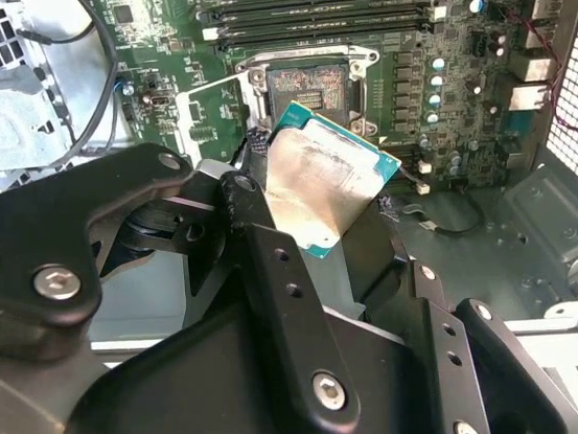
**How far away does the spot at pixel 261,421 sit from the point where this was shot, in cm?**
approx. 6.1 cm

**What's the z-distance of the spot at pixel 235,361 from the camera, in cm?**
approx. 6.8 cm

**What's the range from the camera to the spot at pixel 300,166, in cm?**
approx. 14.0 cm

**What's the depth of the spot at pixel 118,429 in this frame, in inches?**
approx. 2.0 in

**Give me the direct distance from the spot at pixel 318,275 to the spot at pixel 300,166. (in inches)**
approx. 6.4 in

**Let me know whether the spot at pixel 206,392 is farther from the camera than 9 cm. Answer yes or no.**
no

